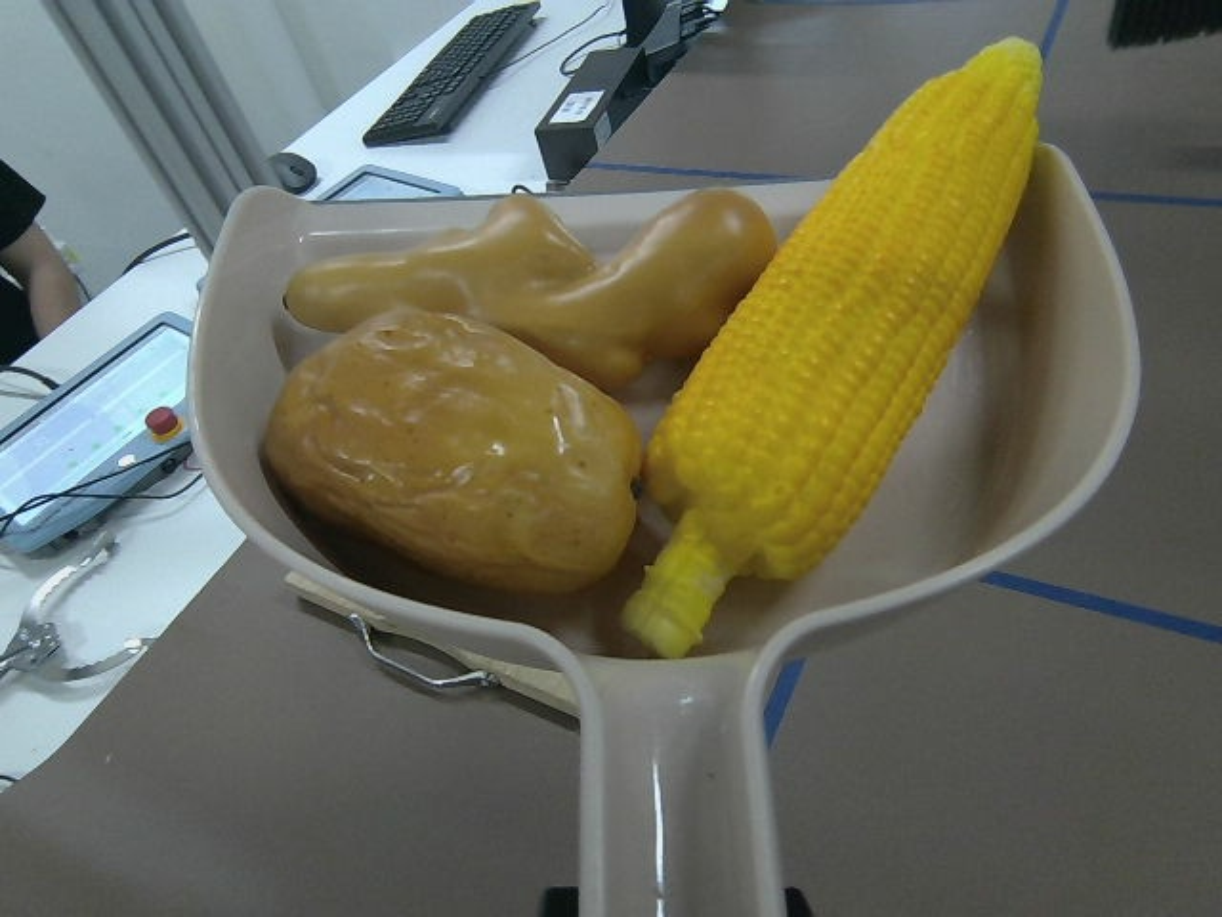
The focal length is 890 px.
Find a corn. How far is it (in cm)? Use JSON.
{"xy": [774, 444], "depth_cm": 16.1}
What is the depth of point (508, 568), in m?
0.165
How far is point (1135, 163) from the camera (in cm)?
72.6
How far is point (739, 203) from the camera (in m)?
0.197
